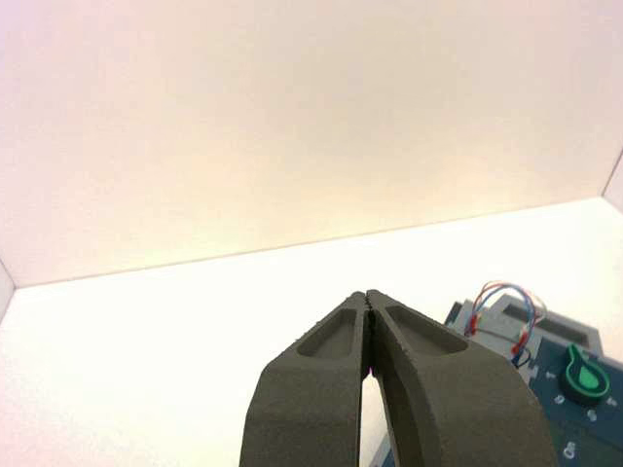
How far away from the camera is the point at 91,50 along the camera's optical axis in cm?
51.3

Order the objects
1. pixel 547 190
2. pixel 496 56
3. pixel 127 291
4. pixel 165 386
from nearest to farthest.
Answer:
pixel 165 386
pixel 496 56
pixel 127 291
pixel 547 190

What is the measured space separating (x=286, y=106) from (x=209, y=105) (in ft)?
0.345

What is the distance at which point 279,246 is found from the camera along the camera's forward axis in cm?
76.1

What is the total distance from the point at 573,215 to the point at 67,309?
0.931m

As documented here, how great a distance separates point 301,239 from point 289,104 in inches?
9.97

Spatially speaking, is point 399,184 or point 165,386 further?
point 399,184

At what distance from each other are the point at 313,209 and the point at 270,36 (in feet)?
0.939

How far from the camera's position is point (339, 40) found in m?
0.561

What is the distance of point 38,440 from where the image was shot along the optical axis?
0.512m

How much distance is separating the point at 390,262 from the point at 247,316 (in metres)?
0.259

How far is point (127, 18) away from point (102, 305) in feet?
1.357

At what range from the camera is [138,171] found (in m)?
0.620

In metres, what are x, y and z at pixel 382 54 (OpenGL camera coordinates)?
(0.100, 0.251, -0.585)

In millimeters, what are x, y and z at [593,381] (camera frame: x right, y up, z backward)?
(298, -157, -423)

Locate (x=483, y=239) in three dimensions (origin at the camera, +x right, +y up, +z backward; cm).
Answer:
(32.1, -1.2, -76.7)

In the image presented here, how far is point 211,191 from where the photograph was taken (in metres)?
0.663

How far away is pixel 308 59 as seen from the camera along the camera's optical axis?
568 millimetres

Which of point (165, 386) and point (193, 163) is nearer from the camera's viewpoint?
point (165, 386)

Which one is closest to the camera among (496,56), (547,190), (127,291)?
(496,56)

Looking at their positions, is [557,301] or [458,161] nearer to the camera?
[557,301]

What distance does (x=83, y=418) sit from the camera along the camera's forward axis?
1.740 feet

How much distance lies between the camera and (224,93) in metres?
0.575
